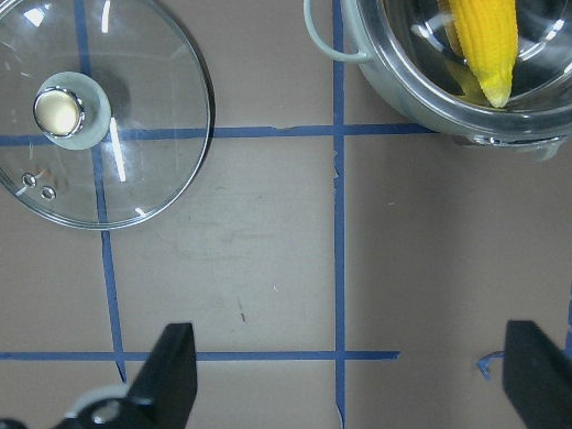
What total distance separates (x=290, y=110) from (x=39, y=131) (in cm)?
24.7

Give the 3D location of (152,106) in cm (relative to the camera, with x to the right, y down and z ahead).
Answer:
(-12.7, -10.4, 49.8)

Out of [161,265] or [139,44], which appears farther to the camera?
[161,265]

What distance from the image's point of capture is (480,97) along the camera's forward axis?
1.340ft

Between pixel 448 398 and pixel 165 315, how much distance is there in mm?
312

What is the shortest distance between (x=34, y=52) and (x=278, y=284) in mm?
323

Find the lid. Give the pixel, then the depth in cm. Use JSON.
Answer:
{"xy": [139, 157], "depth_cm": 51.1}

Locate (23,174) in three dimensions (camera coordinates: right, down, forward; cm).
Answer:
(-26.0, -4.0, 52.4)

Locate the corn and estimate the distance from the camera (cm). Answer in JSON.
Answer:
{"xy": [477, 14], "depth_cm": 37.1}

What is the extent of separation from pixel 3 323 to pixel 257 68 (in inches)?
15.07

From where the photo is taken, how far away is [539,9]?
1.363ft

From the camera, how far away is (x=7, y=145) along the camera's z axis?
0.519 m

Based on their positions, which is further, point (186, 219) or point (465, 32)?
point (186, 219)

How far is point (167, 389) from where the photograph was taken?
0.388 feet

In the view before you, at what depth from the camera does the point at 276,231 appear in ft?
1.693

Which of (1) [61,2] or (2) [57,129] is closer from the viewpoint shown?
(2) [57,129]

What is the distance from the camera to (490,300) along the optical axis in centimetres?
51.3

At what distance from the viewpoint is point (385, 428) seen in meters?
0.555

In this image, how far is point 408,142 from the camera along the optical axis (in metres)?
0.485
